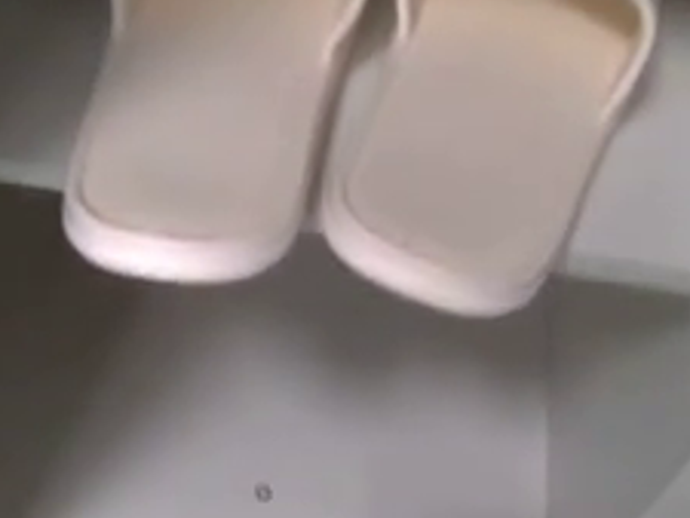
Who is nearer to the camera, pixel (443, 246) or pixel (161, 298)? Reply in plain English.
Pixel (443, 246) is closer to the camera.

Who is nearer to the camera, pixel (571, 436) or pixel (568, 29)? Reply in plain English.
Pixel (568, 29) is closer to the camera.

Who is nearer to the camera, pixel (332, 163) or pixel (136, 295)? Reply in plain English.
Pixel (332, 163) is closer to the camera.

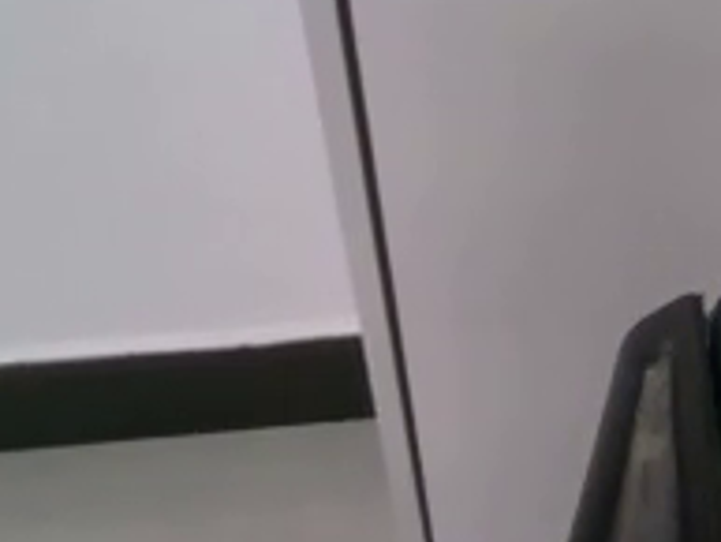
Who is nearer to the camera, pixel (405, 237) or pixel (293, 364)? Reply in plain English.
Pixel (405, 237) is closer to the camera.

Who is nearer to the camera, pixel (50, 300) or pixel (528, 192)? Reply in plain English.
Pixel (528, 192) is closer to the camera.

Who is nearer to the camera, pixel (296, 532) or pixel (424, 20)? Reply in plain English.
Pixel (424, 20) is closer to the camera.

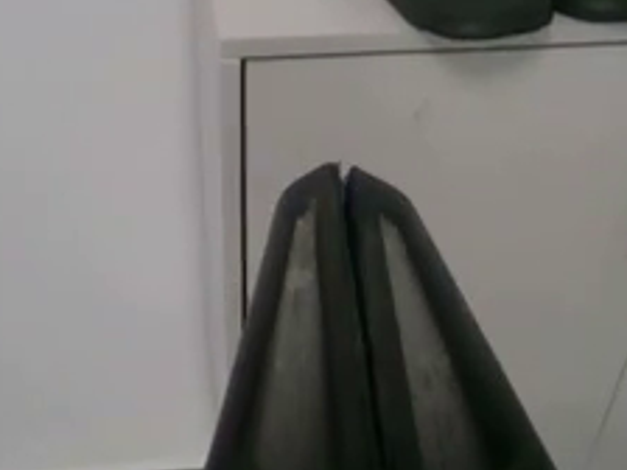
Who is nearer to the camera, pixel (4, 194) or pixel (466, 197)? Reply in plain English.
Pixel (466, 197) is closer to the camera.

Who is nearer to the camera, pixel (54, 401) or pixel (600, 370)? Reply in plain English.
Pixel (600, 370) is closer to the camera.

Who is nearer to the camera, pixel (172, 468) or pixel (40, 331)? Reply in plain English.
Pixel (40, 331) is closer to the camera.

